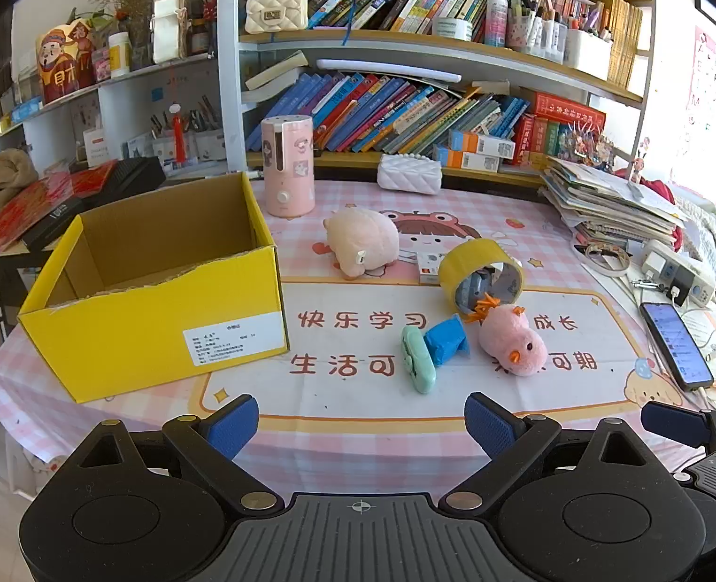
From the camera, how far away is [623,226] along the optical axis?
20.11 inches

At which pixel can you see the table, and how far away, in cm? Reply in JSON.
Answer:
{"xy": [141, 403], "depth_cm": 26.6}

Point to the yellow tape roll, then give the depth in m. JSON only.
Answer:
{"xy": [479, 276], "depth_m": 0.345}

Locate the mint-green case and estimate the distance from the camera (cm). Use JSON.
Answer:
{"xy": [418, 360], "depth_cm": 29.5}

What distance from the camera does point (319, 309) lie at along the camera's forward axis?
38.0cm

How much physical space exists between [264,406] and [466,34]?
70.9cm

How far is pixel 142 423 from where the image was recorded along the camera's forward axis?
25.2 cm

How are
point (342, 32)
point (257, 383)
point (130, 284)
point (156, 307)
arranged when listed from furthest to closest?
point (342, 32) → point (130, 284) → point (257, 383) → point (156, 307)

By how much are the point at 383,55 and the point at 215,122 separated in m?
0.47

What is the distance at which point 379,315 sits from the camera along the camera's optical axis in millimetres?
374

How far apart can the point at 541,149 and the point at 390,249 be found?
0.64m

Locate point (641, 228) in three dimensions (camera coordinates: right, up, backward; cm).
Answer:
(52.7, 12.8, -48.9)

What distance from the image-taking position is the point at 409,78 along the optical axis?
648 mm

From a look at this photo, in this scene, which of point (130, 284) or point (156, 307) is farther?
point (130, 284)

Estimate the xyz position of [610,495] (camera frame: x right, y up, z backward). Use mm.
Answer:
(52, -41, -48)

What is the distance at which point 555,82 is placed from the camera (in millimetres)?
751

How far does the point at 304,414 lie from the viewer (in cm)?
27.4

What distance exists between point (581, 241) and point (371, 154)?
0.48 metres

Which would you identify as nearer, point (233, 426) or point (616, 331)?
point (233, 426)

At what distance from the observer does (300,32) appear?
21.42 inches
